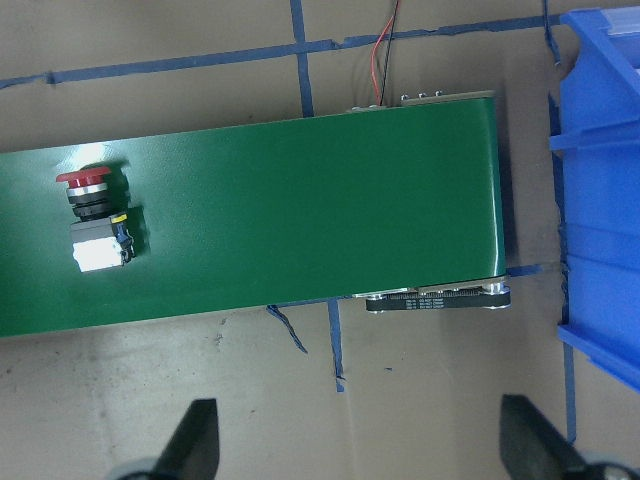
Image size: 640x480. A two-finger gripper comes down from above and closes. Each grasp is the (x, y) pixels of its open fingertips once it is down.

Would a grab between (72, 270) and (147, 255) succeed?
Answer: Yes

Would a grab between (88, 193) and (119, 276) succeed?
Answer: No

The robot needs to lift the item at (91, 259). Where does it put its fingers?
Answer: [[86, 163], [112, 272]]

